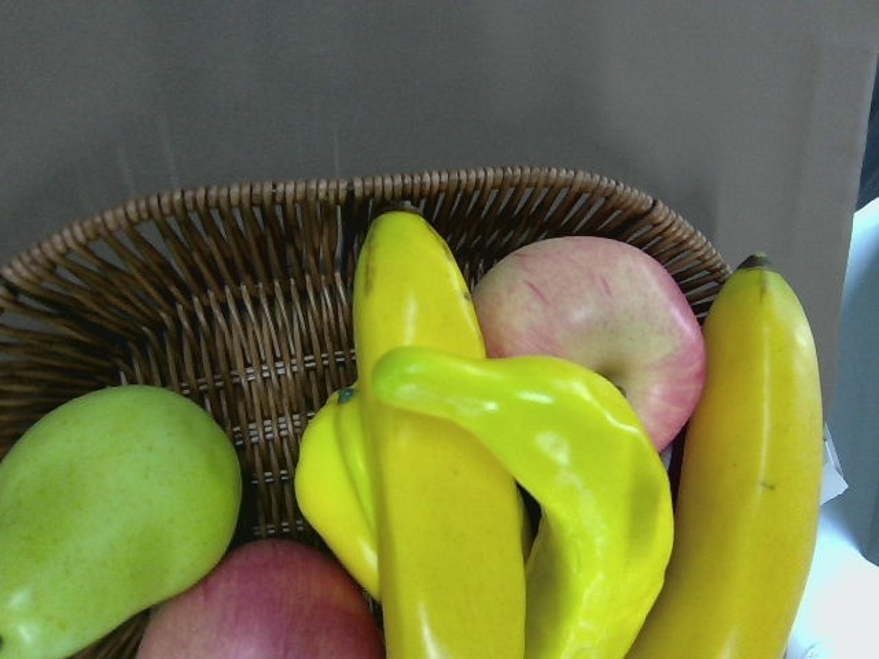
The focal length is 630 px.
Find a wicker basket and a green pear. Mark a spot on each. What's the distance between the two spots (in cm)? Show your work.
Wicker basket: at (275, 199), depth ~ 19.3 cm
Green pear: at (110, 508), depth ~ 17.2 cm
Difference across the image ~ 9.7 cm
Depth difference = 19.3 - 17.2 = 2.1 cm
Total distance = sqrt(difference across the image**2 + depth difference**2) = sqrt(9.7**2 + 2.1**2) = 9.9 cm
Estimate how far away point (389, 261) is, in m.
0.184
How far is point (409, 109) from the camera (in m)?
0.238
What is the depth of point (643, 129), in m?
0.262
